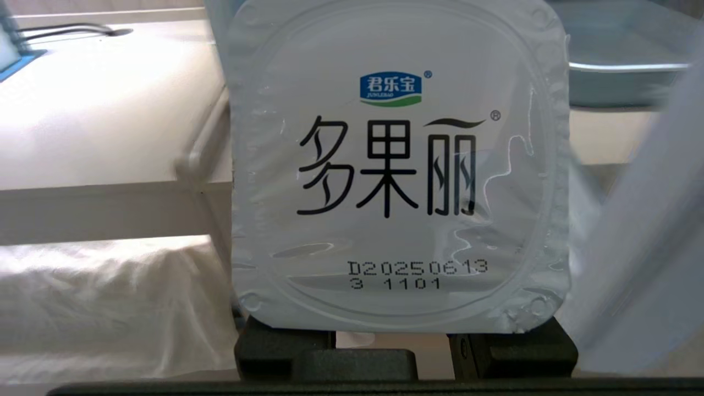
Query: Does the gap between the lens and the surface at (27,59) exceed 1.1 meters?
A: No
B: Yes
Result: A
Query: Which has the larger distance to the camera, the surface at (183,22) or the surface at (115,152)?
A: the surface at (115,152)
B: the surface at (183,22)
Result: B
Query: Could you estimate how far the surface at (185,162) is from the camera?
A: 0.405 meters
B: 0.228 meters
Result: A
Query: Give me the depth of the surface at (65,357).
A: 0.768 meters
B: 1.103 meters
Result: A
Query: Can you tell me which is farther away, the surface at (48,280) or the surface at (688,128)?
A: the surface at (48,280)
B: the surface at (688,128)
Result: A
